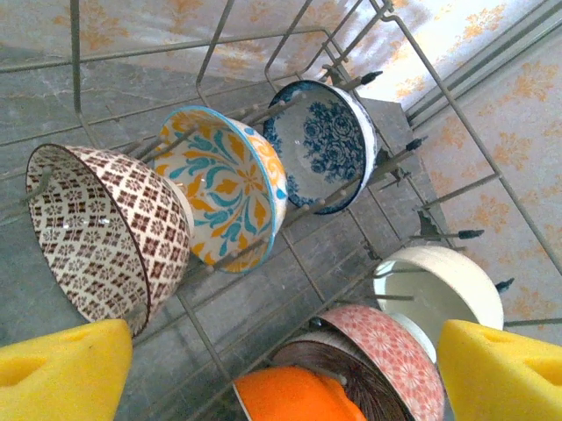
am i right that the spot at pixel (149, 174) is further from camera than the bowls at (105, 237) No
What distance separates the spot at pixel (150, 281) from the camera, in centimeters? About 16.5 centimeters
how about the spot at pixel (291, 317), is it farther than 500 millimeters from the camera No
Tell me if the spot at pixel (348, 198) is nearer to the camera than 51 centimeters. Yes
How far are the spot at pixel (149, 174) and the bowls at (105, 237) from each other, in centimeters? About 8.7 centimeters
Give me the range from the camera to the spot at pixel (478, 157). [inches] About 20.6 inches
